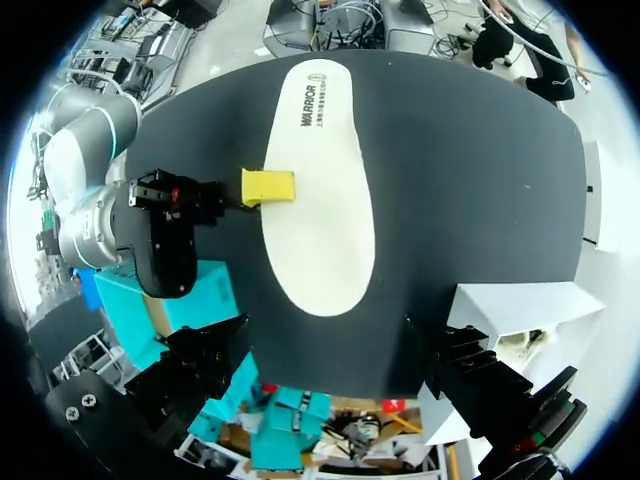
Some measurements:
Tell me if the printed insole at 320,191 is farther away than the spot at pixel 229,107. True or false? false
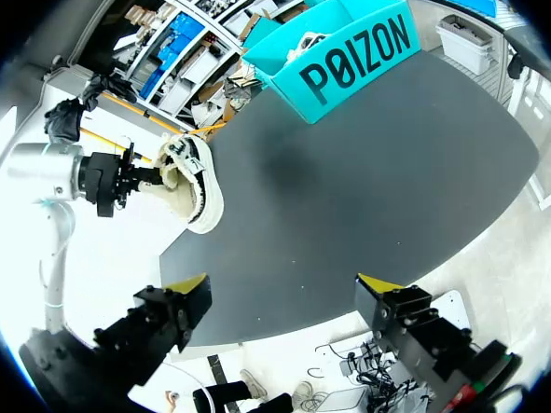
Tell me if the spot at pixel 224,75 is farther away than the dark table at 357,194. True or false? true
